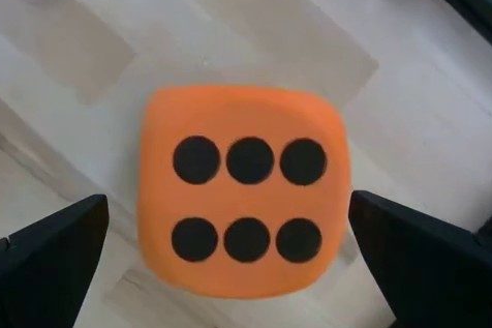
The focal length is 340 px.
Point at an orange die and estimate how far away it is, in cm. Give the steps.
Pixel: (244, 198)
Edges: (238, 296), (250, 87)
Size in pixels = sqrt((250 - 238)**2 + (296 - 87)**2) = 209 px
Physical size ~ 7.6 cm
Depth = focal length * physical size / size in pixels = 340 * 7.6 / 209 = 12.4 cm
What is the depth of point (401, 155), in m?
0.20
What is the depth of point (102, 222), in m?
0.10
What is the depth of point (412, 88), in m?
0.20
